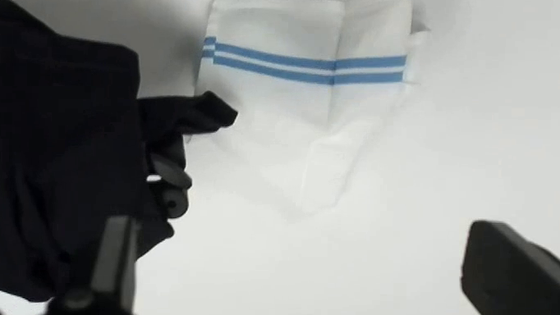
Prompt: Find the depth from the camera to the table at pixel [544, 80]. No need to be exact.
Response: 70 cm.

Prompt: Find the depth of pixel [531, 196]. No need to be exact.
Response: 74 cm.

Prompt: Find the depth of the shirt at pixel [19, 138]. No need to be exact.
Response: 36 cm.

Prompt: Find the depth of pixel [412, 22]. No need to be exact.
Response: 62 cm.

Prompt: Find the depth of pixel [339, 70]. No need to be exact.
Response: 59 cm.

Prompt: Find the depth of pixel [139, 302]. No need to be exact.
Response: 72 cm.

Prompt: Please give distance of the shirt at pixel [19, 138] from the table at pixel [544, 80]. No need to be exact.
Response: 56 cm.

